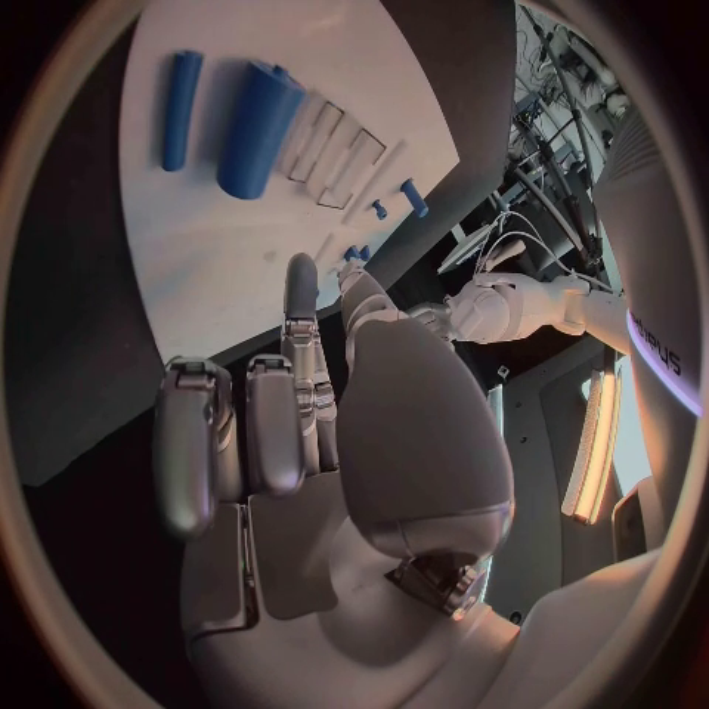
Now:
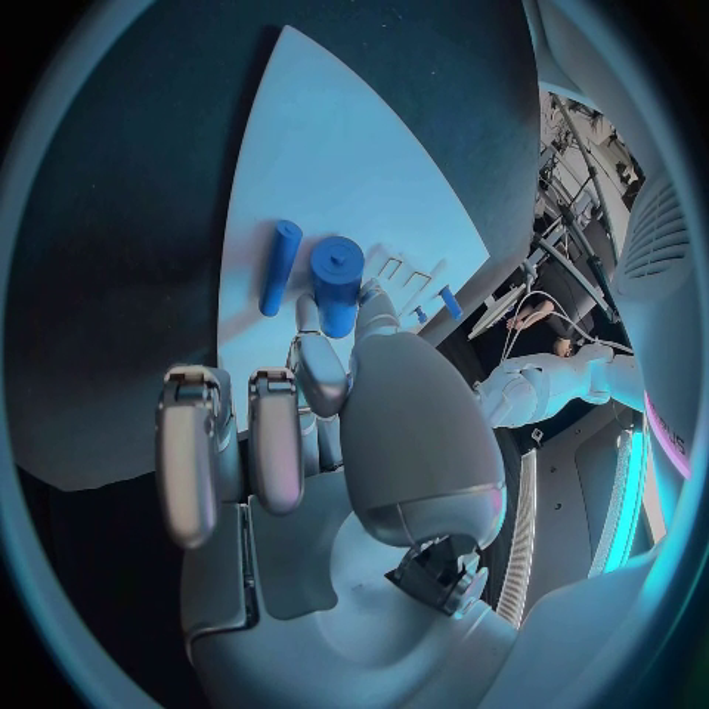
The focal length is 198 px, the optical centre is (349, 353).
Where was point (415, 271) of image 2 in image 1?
[364, 129]
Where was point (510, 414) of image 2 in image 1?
[480, 326]
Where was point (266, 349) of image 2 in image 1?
[190, 233]
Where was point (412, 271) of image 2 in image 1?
[360, 127]
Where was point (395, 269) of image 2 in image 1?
[337, 120]
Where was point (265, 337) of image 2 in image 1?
[185, 215]
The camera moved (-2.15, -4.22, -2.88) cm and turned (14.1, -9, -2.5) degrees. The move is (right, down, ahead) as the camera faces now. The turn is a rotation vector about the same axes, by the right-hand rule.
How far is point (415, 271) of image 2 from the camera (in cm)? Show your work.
In image 1: (364, 129)
Lens distortion: too large to triangulate
Depth ≈ 16.7 cm
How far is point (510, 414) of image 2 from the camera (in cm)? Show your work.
In image 1: (480, 326)
Lens distortion: too large to triangulate
Depth ≈ 28.4 cm
